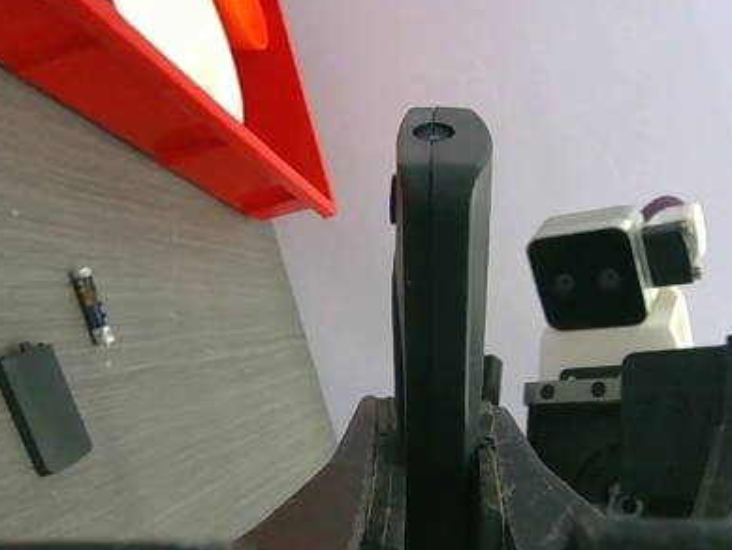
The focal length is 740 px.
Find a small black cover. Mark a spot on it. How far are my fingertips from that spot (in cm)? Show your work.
Where the fingertips would meet: pixel (440, 420), depth ≈ 14.9 cm
Small black cover: pixel (31, 377), depth ≈ 33.0 cm
Forward = object depth − fingertip depth = 33.0 − 14.9 = 18.1 cm
Right of the fingertips ≈ -18.8 cm
Down from the fingertips ≈ 0.3 cm
Distance = √(forward² + right² + down²) = √(18.1² + (-18.8)² + 0.3²) = 26.1 cm
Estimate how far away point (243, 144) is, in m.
0.51
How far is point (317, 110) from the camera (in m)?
0.81
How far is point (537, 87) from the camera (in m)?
0.80
